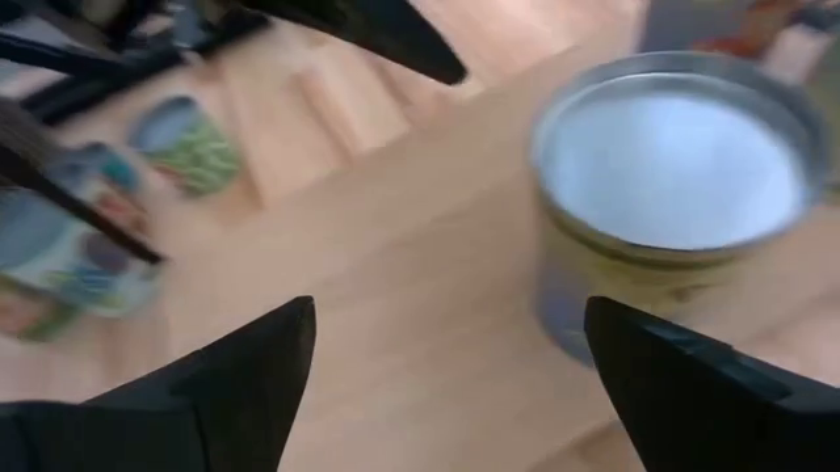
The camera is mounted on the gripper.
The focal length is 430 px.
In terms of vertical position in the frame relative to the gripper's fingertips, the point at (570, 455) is further down.
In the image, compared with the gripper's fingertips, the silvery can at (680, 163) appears higher.
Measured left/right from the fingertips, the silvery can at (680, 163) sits 58 millimetres to the right.
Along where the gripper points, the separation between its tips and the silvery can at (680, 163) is 14 millimetres.
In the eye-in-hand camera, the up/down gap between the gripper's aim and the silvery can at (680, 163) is 35 millimetres up.
